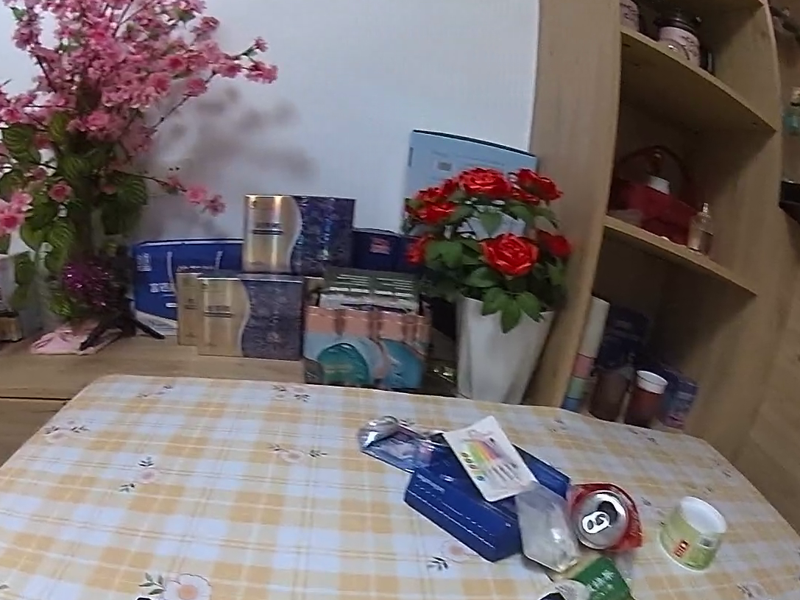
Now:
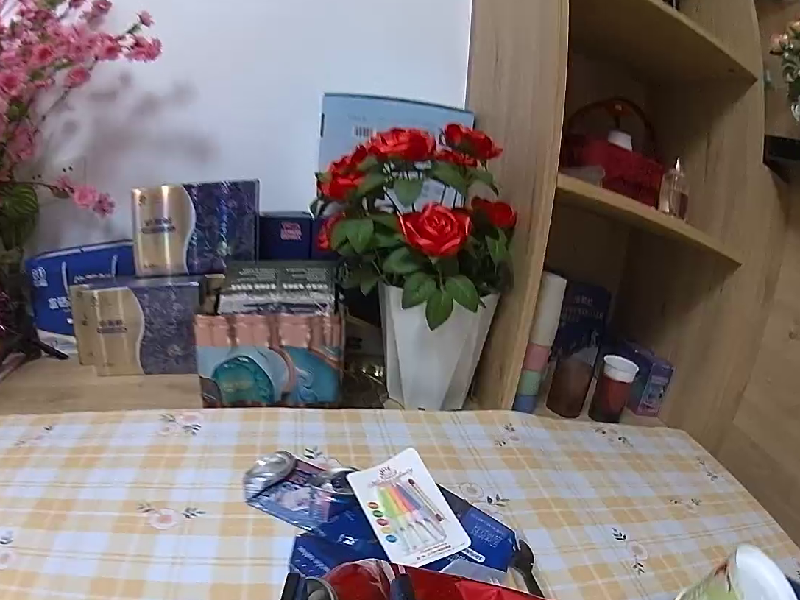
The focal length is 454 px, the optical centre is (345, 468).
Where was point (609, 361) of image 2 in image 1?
[642, 375]
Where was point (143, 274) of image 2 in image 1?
[249, 270]
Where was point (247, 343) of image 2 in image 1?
[351, 333]
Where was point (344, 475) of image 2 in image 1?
[439, 434]
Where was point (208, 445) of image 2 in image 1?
[320, 410]
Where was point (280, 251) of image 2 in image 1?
[369, 262]
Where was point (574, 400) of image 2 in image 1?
[612, 407]
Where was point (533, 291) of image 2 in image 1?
[582, 311]
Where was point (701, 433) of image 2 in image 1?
[720, 444]
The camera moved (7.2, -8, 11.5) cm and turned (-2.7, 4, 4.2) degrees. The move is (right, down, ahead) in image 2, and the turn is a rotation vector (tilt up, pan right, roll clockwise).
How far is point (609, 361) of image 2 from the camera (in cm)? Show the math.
In image 1: (642, 375)
Lens distortion: too large to triangulate
Estimated depth ≈ 66.7 cm
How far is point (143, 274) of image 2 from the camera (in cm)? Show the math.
In image 1: (249, 270)
Lens distortion: too large to triangulate
Estimated depth ≈ 66.8 cm
